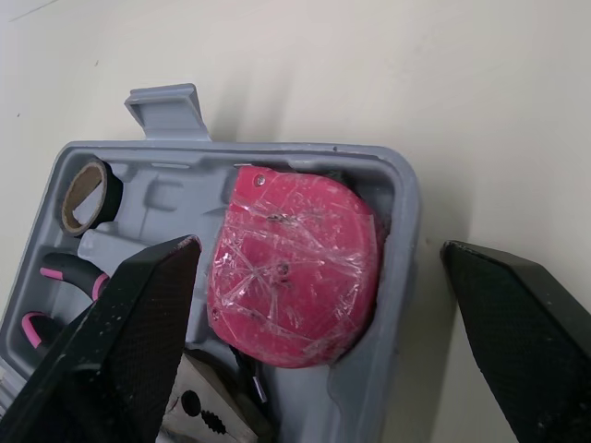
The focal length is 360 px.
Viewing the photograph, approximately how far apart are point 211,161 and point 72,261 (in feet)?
0.309

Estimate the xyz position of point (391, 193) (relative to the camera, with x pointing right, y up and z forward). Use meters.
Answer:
(0.027, 0.009, 0.102)

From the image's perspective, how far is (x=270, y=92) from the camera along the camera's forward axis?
15.1 cm

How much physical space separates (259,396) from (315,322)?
0.037 m

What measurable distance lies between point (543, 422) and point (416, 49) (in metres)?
0.111

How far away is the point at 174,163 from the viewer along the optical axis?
152 millimetres

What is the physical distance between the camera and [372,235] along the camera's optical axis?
97 mm

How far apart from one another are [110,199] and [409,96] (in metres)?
0.146

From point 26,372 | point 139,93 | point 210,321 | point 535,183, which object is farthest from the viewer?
point 26,372

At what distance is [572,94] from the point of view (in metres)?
0.095

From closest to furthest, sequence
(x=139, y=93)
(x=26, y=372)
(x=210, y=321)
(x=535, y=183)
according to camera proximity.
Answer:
1. (x=535, y=183)
2. (x=210, y=321)
3. (x=139, y=93)
4. (x=26, y=372)

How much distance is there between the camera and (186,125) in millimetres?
141

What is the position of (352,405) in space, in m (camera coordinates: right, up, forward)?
(0.014, -0.046, 0.091)

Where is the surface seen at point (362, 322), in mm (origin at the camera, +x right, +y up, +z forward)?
(17, -25, 93)

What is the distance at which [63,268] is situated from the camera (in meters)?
0.174

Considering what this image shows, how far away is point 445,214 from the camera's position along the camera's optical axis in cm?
10.3

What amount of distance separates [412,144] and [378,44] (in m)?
0.044

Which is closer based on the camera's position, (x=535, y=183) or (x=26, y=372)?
(x=535, y=183)

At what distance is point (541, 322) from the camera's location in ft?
0.207

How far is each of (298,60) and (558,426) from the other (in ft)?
0.461

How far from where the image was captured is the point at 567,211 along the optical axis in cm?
8.9

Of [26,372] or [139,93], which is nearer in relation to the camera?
[139,93]
